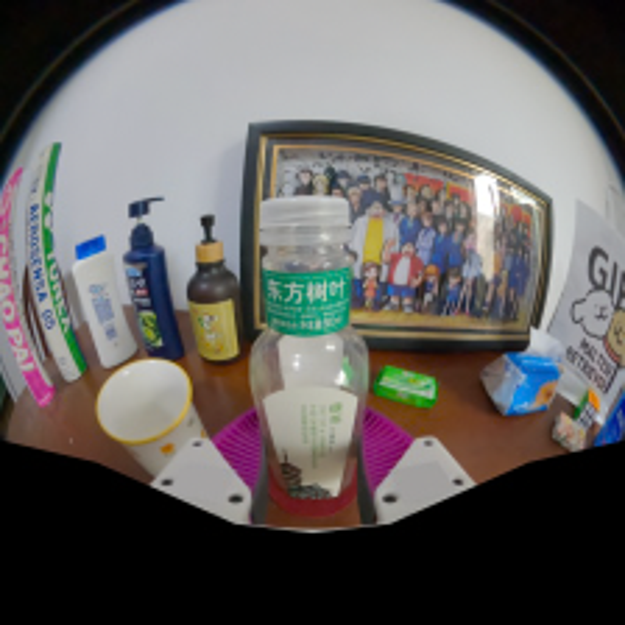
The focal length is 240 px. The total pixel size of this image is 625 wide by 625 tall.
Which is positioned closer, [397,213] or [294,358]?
[294,358]

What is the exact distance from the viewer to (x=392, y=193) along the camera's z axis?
0.32 m

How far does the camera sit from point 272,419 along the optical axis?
0.10 metres

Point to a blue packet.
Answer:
[523, 380]

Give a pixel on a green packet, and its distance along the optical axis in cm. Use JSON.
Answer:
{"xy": [408, 386], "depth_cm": 28.3}

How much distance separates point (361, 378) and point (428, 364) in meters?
0.31

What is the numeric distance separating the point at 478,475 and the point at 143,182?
2.359 ft

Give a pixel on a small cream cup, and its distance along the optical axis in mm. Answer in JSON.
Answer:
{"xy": [146, 405], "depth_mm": 186}

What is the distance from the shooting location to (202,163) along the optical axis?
0.34 meters

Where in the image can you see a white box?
[592,336]

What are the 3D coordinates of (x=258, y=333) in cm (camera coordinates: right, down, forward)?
(-8.7, 3.5, 37.2)

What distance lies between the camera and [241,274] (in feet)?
1.12

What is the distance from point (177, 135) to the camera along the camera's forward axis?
31.4 centimetres

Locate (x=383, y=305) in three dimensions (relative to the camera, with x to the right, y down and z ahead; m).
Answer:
(0.107, -0.009, 0.365)

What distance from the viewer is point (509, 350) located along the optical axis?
14.74 inches

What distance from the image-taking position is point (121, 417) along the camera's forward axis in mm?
151

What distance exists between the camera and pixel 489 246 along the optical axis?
32.7cm

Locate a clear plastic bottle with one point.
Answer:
(308, 378)

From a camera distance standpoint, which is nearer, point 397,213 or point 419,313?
point 397,213

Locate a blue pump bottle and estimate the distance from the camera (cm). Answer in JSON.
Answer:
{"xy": [149, 280], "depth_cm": 26.1}

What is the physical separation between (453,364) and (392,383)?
0.15 m

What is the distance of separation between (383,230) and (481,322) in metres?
0.25

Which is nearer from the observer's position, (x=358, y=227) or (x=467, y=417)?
(x=467, y=417)
